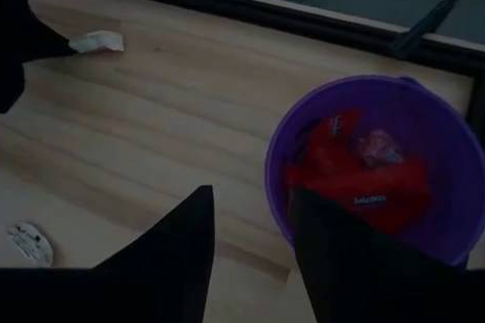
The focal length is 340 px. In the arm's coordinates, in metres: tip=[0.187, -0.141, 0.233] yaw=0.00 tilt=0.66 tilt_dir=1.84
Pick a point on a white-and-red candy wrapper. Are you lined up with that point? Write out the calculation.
White-and-red candy wrapper: pixel (380, 153)
Where the gripper would land if lowered straight down: (276, 217)
Offset right in the image ≈ 0.089 m
Offset up in the image ≈ 0.059 m
Image right, in the arm's axes = (cos(yaw), sin(yaw)) = (cos(0.00), sin(0.00)) = (1.000, 0.000)
Image up, in the arm's axes = (-sin(yaw), cos(yaw)) = (0.000, 1.000)
Move = offset right × image right + offset up × image up = 0.089 × (1.000, 0.000) + 0.059 × (0.000, 1.000) = (0.089, 0.059) m
Goal = tip + move = (0.187, -0.141) + (0.089, 0.059) = (0.276, -0.082) m
Distance to move = √(0.089² + 0.059²) = 0.107 m
Lined up (within 0.02 m)? 0.107 ≥ 0.02, so no
